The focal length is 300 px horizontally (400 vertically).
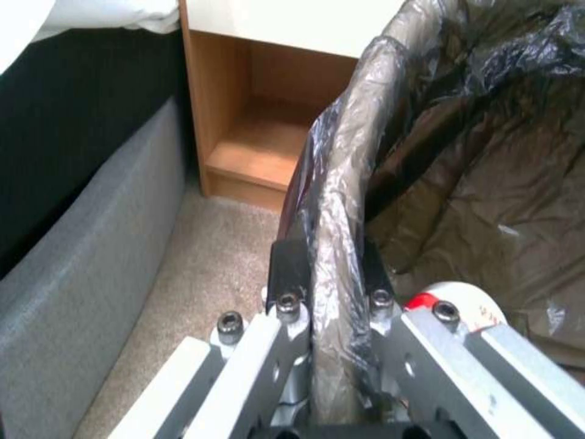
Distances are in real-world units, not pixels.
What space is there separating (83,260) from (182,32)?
12.91 inches

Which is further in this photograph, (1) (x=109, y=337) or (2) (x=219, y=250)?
(2) (x=219, y=250)

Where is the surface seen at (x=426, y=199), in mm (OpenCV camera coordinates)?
(101, -13, 223)

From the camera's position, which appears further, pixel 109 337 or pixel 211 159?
pixel 211 159

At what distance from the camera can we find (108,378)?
43.0cm

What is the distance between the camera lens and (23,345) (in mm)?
296

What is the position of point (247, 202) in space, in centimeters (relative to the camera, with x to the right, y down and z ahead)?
(-10.1, -3.4, 67.2)

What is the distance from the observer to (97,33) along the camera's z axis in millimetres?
364

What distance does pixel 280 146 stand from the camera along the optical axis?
70.1 centimetres

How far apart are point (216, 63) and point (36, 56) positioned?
13.59 inches

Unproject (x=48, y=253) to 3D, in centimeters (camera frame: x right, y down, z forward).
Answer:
(-28.0, 2.8, 33.7)

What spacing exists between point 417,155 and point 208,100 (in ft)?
1.642

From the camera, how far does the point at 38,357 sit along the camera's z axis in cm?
31.3

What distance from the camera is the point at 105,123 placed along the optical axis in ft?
1.350

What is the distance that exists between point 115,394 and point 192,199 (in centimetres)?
33.7

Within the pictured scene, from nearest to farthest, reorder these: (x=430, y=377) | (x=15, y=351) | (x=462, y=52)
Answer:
(x=430, y=377) < (x=462, y=52) < (x=15, y=351)

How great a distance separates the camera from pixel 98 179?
41.7cm

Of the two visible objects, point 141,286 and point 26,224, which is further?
point 141,286

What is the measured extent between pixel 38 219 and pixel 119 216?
0.298ft

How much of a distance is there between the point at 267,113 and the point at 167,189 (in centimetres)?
31.7

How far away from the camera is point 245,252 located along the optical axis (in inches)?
23.53

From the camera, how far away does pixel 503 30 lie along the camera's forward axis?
174mm

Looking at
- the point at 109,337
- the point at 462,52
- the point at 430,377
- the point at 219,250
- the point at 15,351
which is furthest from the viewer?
the point at 219,250
